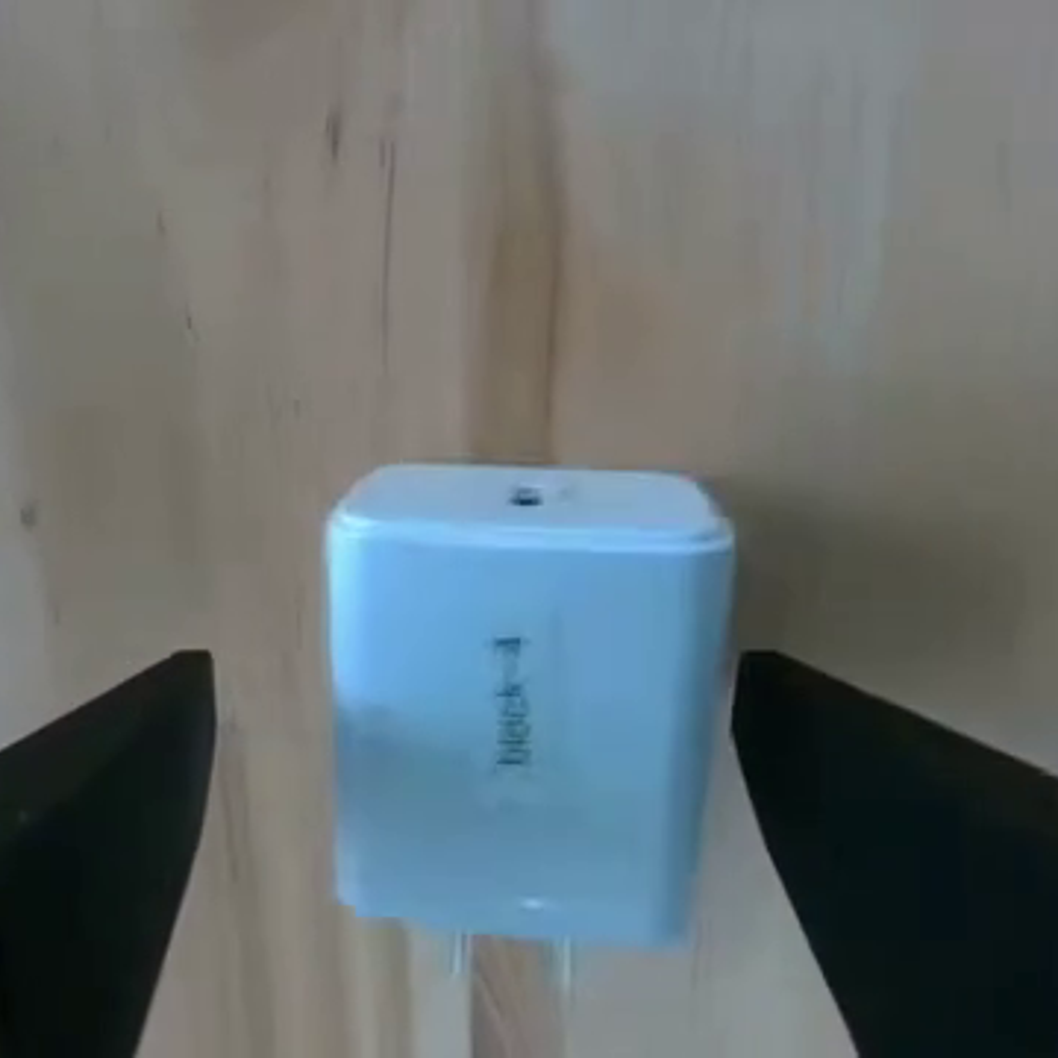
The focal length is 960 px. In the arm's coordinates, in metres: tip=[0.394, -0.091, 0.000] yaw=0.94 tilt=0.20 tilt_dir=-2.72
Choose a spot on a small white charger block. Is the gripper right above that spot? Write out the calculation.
Small white charger block: at (530, 583)
Spot straight below the gripper: (498, 702)
Gap right in the picture ≈ 0.004 m
Gap up in the picture ≈ 0.019 m
Picture right, in the arm's axes = (cos(yaw), sin(yaw)) = (cos(0.94), sin(0.94)) = (0.590, 0.808)
Picture up, in the arm's axes = (-sin(yaw), cos(yaw)) = (-0.808, 0.590)
Move = gap right * picture right + gap up * picture up = 0.004 * (0.590, 0.808) + 0.019 * (-0.808, 0.590) = (-0.013, 0.014) m
New position = tip + move = (0.394, -0.091) + (-0.013, 0.014) = (0.381, -0.077) m
Length of the move = sqrt((-0.013)^2 + 0.014^2) = 0.019 m
Lined up (within 0.02 m)? 0.019 < 0.02, so yes
